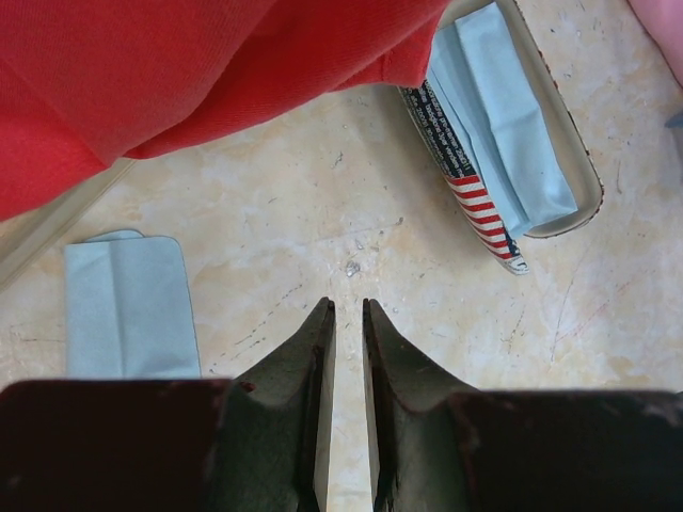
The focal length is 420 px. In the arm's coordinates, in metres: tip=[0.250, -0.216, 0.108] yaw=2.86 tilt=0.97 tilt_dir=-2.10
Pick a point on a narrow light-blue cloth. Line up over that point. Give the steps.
Narrow light-blue cloth: pixel (129, 308)
Where the gripper would land: (296, 300)
Error right in the image ≈ -0.086 m
Error up in the image ≈ -0.003 m
Image right, in the arm's axes = (cos(yaw), sin(yaw)) = (cos(2.86), sin(2.86)) = (-0.961, 0.278)
Image up, in the arm's axes = (-sin(yaw), cos(yaw)) = (-0.278, -0.961)
Move = error right × image right + error up × image up = -0.086 × (-0.961, 0.278) + (-0.003) × (-0.278, -0.961) = (0.083, -0.021) m
New position = tip + move = (0.250, -0.216) + (0.083, -0.021) = (0.333, -0.237) m
Distance to move = √(0.083² + (-0.021)²) = 0.086 m
Lined up before moving (within 0.02 m)? 0.086 ≥ 0.02, so no
